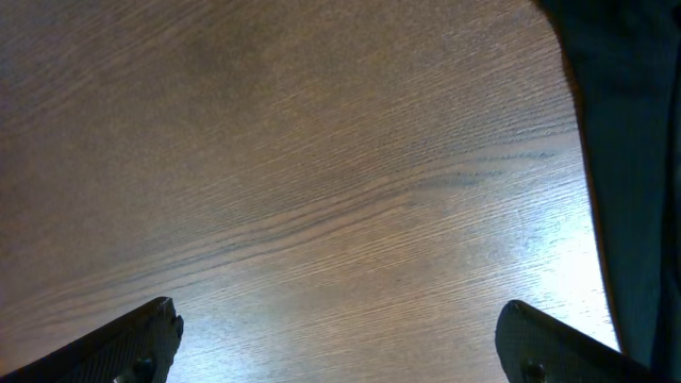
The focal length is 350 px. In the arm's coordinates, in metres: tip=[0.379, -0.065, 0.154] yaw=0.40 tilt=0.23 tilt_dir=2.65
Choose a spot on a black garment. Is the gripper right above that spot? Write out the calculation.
Black garment: at (620, 35)
Going straight down, the gripper lands at: (371, 183)
Error right in the picture ≈ 0.141 m
Error up in the picture ≈ 0.095 m
Picture right, in the arm's axes = (cos(yaw), sin(yaw)) = (cos(0.40), sin(0.40)) = (0.921, 0.389)
Picture up, in the arm's axes = (-sin(yaw), cos(yaw)) = (-0.389, 0.921)
Move = error right × picture right + error up × picture up = 0.141 × (0.921, 0.389) + 0.095 × (-0.389, 0.921) = (0.093, 0.142) m
Goal = tip + move = (0.379, -0.065) + (0.093, 0.142) = (0.472, 0.077) m
Distance to move = √(0.093² + 0.142²) = 0.170 m
Lined up (within 0.02 m)? 0.170 ≥ 0.02, so no
